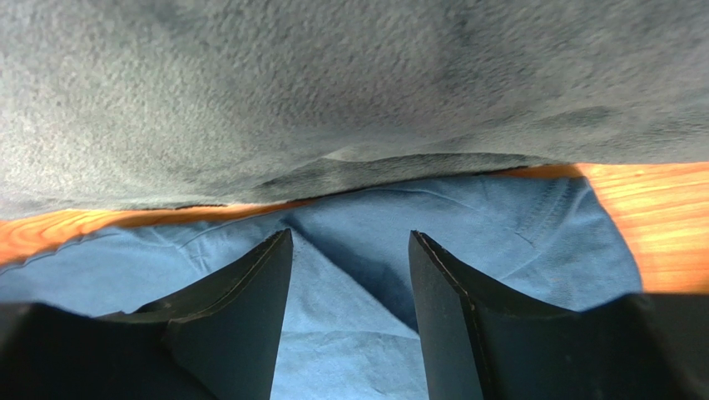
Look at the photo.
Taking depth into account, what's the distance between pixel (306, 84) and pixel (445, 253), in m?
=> roughly 0.069 m
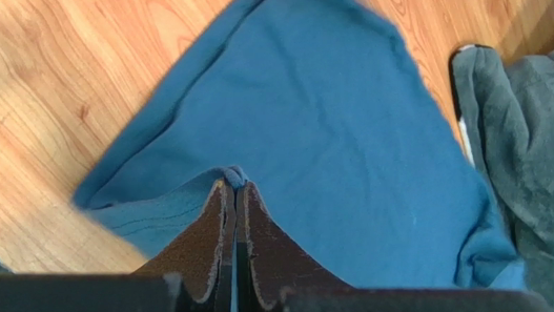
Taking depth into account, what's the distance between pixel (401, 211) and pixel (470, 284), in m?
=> roughly 0.166 m
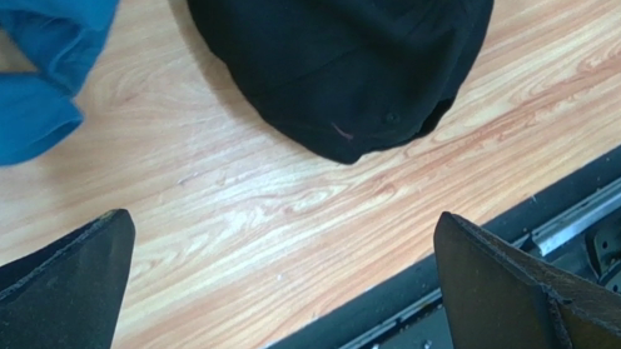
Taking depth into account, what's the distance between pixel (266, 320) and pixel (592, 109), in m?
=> roughly 0.314 m
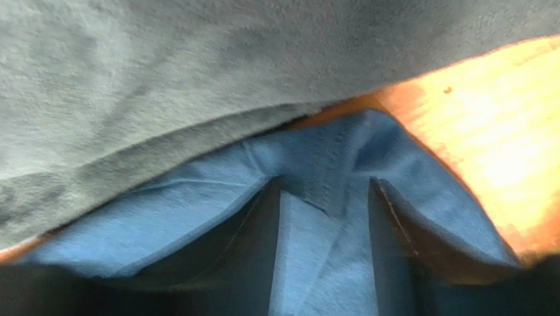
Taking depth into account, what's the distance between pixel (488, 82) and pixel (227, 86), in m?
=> roughly 0.091 m
